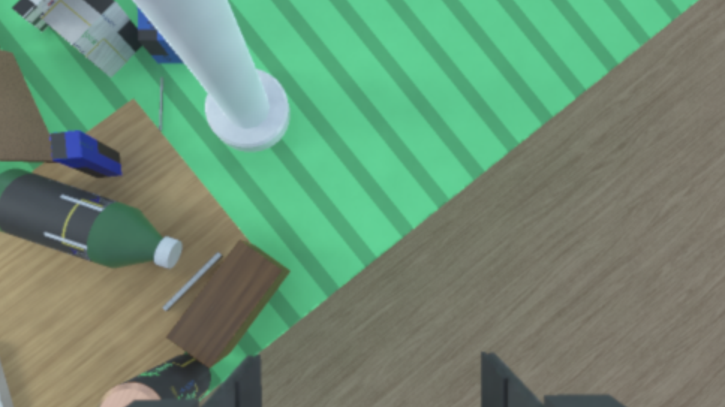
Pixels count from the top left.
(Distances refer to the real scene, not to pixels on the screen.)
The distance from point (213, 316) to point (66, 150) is 21cm.
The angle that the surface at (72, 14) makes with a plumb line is 90 deg.
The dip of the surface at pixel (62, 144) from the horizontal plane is 0 deg.
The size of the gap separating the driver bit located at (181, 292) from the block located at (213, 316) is 2cm.
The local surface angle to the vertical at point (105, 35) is 0 deg.
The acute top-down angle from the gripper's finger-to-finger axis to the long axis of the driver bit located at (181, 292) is 46 deg.
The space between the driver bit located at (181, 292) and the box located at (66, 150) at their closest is 13cm.
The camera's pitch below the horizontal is 80 deg.
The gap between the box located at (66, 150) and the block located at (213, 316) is 16cm.
